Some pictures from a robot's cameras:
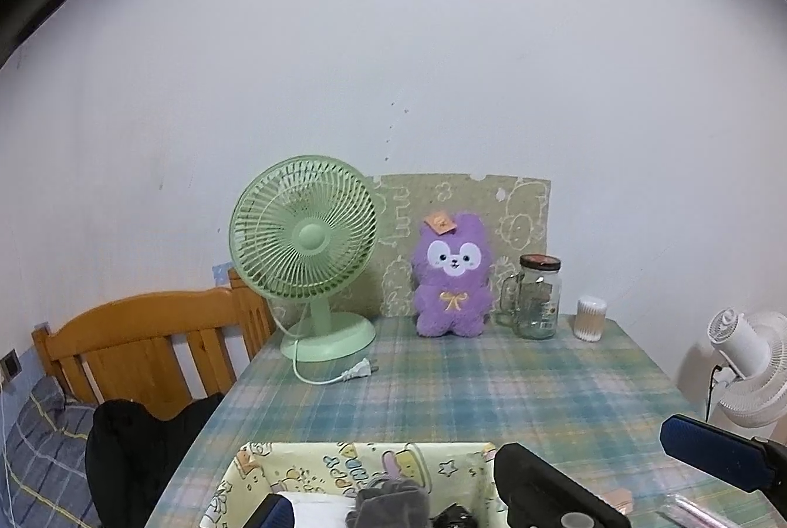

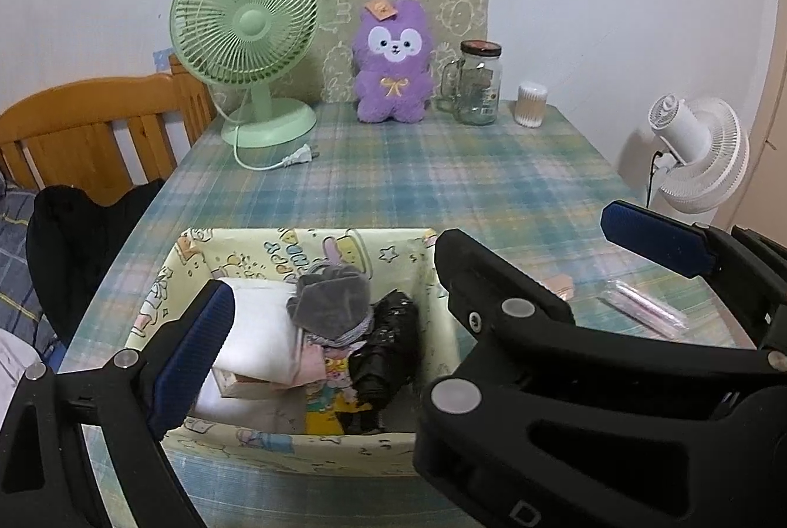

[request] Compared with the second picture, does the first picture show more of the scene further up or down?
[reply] up
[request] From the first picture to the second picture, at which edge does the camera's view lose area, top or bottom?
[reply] top
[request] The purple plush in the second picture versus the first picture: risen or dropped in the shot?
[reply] risen
